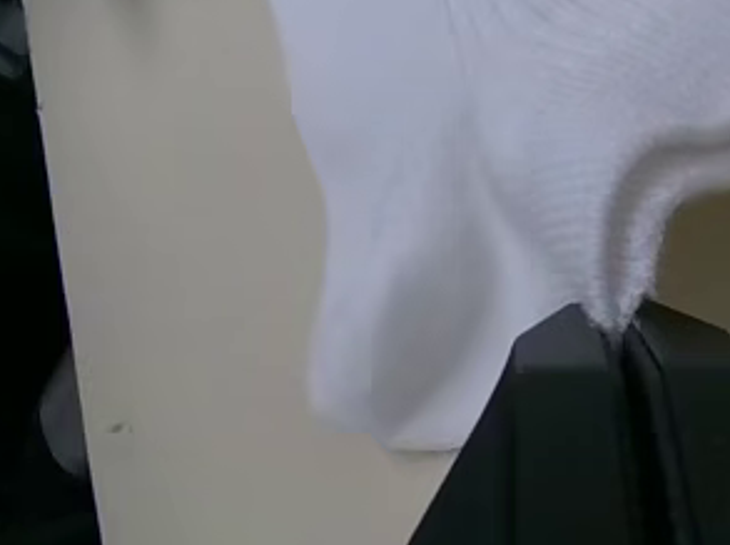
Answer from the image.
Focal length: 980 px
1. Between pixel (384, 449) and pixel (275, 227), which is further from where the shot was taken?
Pixel (275, 227).
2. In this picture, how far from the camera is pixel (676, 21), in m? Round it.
0.11 metres.
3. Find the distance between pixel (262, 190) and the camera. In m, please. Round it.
0.19 metres.
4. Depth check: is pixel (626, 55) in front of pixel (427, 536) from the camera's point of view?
No.
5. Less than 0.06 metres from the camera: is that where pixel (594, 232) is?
No.
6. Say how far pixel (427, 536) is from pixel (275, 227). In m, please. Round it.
0.12 metres.
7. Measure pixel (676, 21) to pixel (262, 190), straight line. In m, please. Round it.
0.10 metres.
